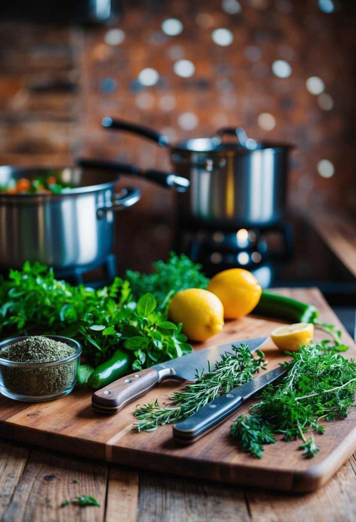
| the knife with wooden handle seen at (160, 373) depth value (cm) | 104 |
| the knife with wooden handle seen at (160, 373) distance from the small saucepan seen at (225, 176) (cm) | 55 |
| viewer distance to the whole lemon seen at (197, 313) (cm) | 114 |
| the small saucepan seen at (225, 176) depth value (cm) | 150 |
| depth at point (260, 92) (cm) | 187 |
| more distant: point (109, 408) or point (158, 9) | point (158, 9) |
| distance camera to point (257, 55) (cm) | 185 |
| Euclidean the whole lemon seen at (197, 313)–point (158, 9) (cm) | 91 |
